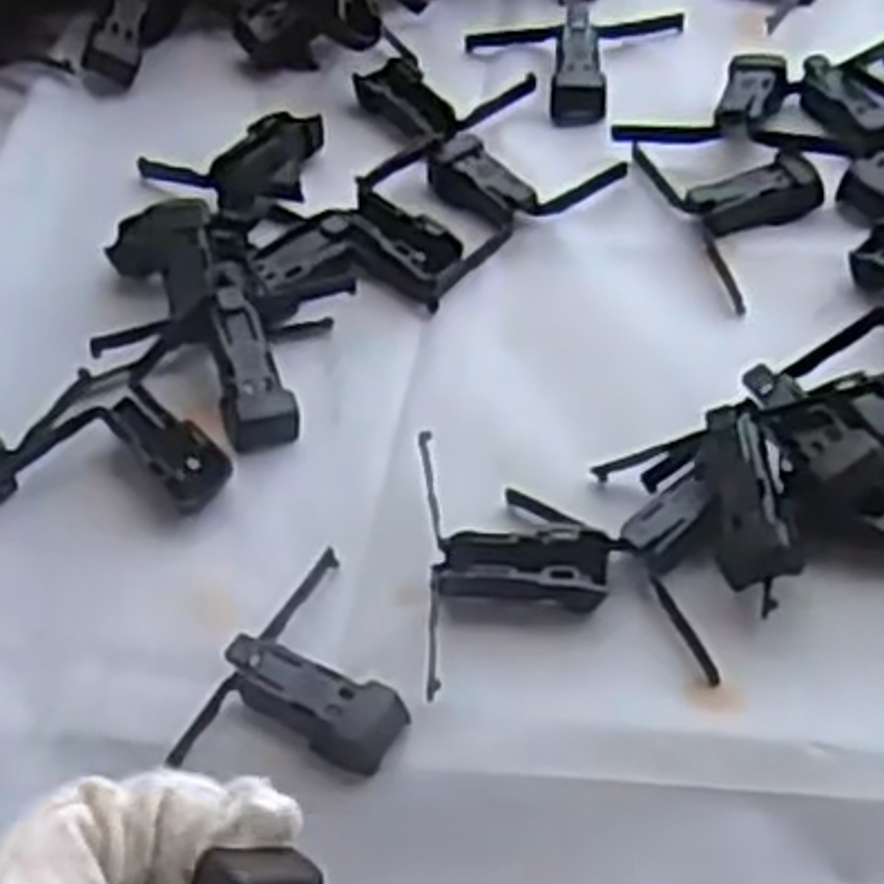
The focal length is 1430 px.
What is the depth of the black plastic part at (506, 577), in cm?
39.5
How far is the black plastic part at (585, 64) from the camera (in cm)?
53.3
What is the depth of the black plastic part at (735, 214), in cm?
48.2
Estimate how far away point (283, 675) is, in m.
0.37
